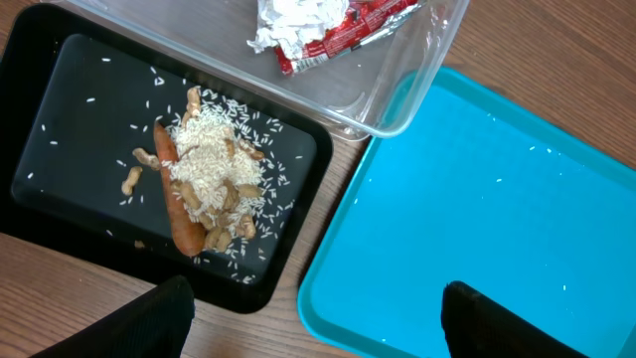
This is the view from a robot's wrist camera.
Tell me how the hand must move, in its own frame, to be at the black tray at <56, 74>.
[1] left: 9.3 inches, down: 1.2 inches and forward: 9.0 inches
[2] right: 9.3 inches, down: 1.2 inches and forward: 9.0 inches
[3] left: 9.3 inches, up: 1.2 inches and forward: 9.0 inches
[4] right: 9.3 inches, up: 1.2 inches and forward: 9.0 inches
3
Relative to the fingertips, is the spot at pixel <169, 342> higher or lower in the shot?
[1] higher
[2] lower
2
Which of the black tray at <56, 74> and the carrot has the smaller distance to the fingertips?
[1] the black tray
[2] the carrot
2
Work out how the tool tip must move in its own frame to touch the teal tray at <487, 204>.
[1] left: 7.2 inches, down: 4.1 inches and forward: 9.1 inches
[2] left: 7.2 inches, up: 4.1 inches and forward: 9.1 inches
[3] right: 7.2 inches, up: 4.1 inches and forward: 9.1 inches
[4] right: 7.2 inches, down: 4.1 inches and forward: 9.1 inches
4
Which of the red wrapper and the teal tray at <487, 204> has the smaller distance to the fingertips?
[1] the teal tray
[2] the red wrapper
2
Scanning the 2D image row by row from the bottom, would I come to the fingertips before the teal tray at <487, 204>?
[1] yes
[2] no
1
